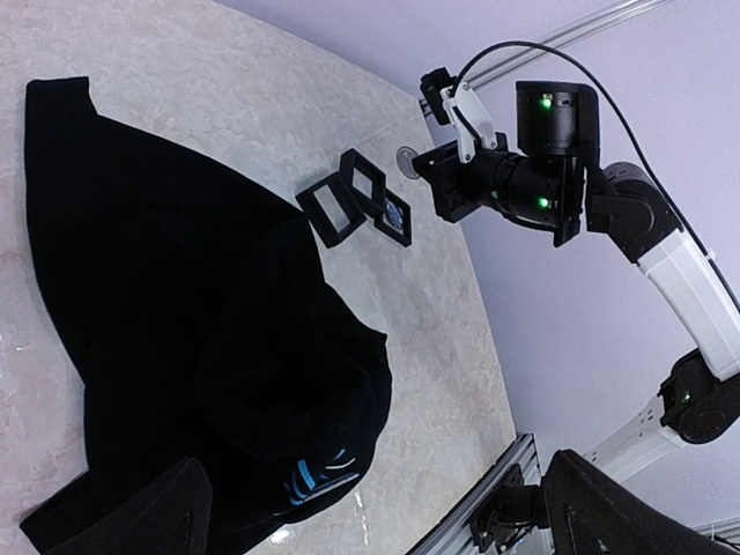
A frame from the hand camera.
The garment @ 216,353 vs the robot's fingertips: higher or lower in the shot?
Higher.
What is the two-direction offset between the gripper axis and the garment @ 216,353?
0.098 meters left / 0.062 meters down.
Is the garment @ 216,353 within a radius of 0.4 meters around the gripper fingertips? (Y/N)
Y.
